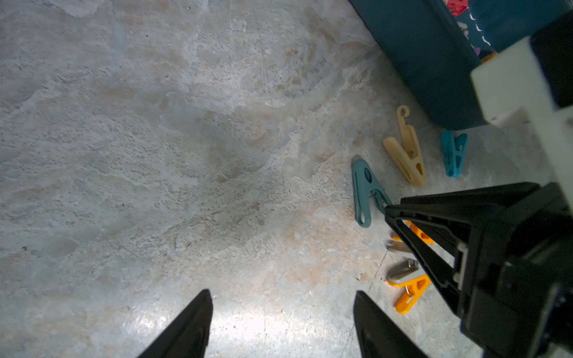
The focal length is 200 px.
How far apart are the fingertips and the teal clothespin seen at 366,195?
[A] 234 millimeters [B] 124 millimeters
[B]
